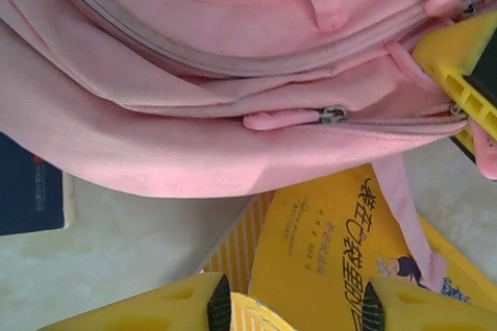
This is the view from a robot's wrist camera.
Question: how far forward along the gripper's axis is the pink strap @ (x=433, y=273) relative to the finger tips
[centimetres] Round it.
Answer: 14 centimetres

Question: How much reach is still needed along the approach axis to get level with the navy book @ (x=15, y=188)? [centimetres] Round it.
Answer: 10 centimetres

Question: What's the approach distance from the fingertips to the large pink fabric backpack @ (x=174, y=44)? [centimetres] Round it.
Answer: 8 centimetres

Question: Teleop check: in the wrist view, should I jog up or down to line up with the large pink fabric backpack @ (x=174, y=44), and how far? [centimetres] Round it.
Answer: 4 centimetres up

Question: State the lateral offset of the navy book @ (x=15, y=188) with respect to the gripper tips. [centimetres] Round it.
Answer: 14 centimetres to the left

Question: If you want to line up with the large pink fabric backpack @ (x=174, y=44), is it a left or a right move?
Answer: Left

